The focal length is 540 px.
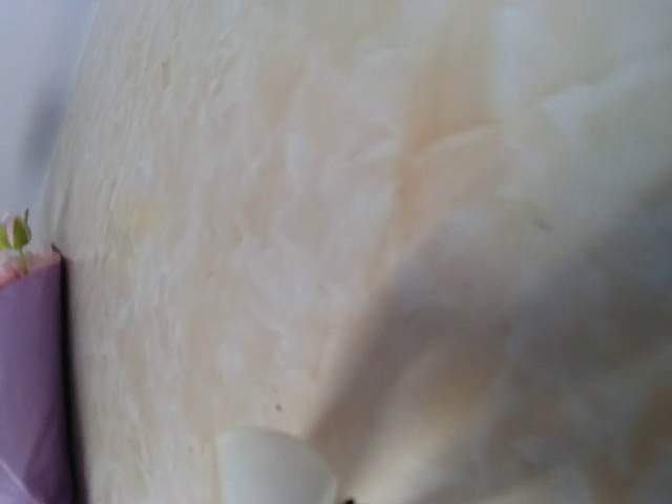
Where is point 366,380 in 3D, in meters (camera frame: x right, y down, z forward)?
(0.009, 0.033, 0.136)

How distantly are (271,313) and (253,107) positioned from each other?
7.6 cm

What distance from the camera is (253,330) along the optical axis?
0.596 feet

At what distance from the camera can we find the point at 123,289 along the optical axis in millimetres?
305

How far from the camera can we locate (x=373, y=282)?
0.136 metres

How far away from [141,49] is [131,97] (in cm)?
3.1

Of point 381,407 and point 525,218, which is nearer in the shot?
point 525,218

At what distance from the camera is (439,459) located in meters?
0.115

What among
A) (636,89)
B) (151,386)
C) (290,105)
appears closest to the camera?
(636,89)

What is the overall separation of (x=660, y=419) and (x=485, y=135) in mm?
66

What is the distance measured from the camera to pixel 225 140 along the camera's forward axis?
208 mm

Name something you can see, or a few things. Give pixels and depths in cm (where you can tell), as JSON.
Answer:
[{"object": "paper", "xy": [32, 378], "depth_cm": 38.8}, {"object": "ribbon", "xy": [273, 467]}]

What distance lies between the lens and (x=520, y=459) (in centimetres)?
9.9

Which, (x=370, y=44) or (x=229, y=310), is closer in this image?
(x=370, y=44)

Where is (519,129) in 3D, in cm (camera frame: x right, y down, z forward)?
(3.8, -2.5, 10.5)

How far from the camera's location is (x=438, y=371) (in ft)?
0.385

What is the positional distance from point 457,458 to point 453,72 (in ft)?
0.285

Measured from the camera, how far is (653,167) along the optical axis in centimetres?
8.2
